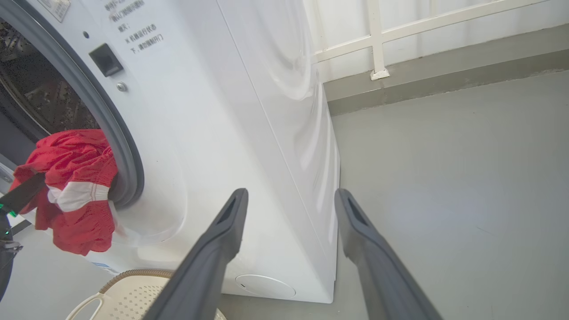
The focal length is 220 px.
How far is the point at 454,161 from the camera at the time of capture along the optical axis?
1.741ft

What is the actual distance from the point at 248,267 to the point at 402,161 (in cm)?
49.5

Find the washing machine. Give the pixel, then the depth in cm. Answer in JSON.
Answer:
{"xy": [248, 111], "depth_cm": 17.7}

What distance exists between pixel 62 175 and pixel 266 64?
255mm

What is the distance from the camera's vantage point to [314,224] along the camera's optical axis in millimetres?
304

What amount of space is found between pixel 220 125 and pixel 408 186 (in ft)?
1.661

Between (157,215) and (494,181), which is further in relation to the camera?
(494,181)

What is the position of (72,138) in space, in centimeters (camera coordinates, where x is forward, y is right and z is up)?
(25.8, -25.8, 2.7)

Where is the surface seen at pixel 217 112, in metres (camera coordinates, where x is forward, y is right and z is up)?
(0.156, -0.047, 0.035)

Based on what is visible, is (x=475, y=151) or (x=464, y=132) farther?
(x=464, y=132)

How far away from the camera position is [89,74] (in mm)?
183

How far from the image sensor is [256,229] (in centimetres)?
24.4

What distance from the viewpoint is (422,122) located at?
27.51 inches

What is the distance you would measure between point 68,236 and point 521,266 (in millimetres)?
616

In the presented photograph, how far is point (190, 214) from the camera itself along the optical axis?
0.841ft

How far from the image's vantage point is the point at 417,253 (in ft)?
1.287

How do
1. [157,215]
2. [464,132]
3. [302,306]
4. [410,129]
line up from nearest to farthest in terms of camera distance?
[157,215]
[302,306]
[464,132]
[410,129]
